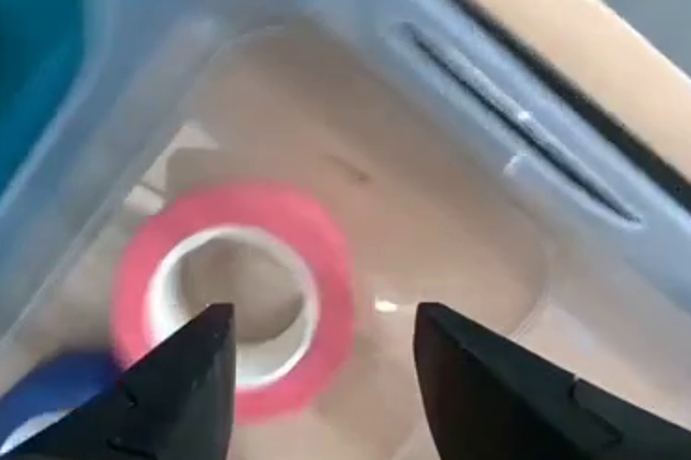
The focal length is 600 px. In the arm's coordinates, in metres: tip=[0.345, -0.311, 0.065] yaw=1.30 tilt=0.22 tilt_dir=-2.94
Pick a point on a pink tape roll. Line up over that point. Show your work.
Pink tape roll: at (259, 214)
Spot straight below the gripper: (336, 273)
Gap right in the image ≈ -0.019 m
Gap up in the image ≈ 0.015 m
Image right, in the arm's axes = (cos(yaw), sin(yaw)) = (cos(1.30), sin(1.30)) = (0.267, 0.964)
Image up, in the arm's axes = (-sin(yaw), cos(yaw)) = (-0.964, 0.267)
Move = gap right × image right + gap up × image up = -0.019 × (0.267, 0.964) + 0.015 × (-0.964, 0.267) = (-0.020, -0.014) m
New position = tip + move = (0.345, -0.311) + (-0.020, -0.014) = (0.325, -0.325) m
Length of the move = √((-0.020)² + (-0.014)²) = 0.024 m
Lined up already (within 0.02 m)? 0.024 ≥ 0.02, so no
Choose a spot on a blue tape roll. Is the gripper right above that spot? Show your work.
Blue tape roll: at (73, 377)
Spot straight below the gripper: (336, 273)
Gap right in the image ≈ -0.076 m
Gap up in the image ≈ -0.037 m
Image right, in the arm's axes = (cos(yaw), sin(yaw)) = (cos(1.30), sin(1.30)) = (0.267, 0.964)
Image up, in the arm's axes = (-sin(yaw), cos(yaw)) = (-0.964, 0.267)
Move = gap right × image right + gap up × image up = -0.076 × (0.267, 0.964) + (-0.037) × (-0.964, 0.267) = (0.015, -0.083) m
New position = tip + move = (0.345, -0.311) + (0.015, -0.083) = (0.360, -0.394) m
Length of the move = √(0.015² + (-0.083)²) = 0.084 m
Lined up (within 0.02 m)? 0.084 ≥ 0.02, so no
